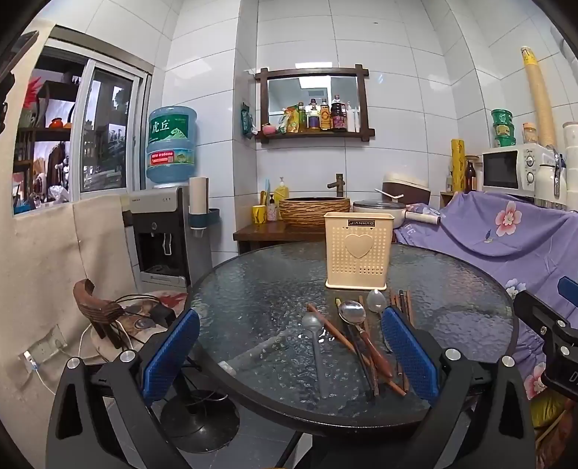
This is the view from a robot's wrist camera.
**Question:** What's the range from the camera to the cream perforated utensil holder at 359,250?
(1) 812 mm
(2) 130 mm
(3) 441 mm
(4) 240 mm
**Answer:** 3

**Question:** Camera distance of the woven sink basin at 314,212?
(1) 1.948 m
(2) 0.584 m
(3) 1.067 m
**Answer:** 3

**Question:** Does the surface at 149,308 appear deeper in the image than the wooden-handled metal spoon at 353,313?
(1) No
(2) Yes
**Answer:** 2

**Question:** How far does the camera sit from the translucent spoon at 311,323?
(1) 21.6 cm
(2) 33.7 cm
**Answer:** 2

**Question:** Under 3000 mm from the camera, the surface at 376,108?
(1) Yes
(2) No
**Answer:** 1

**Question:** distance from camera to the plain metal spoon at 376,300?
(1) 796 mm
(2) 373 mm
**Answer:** 2

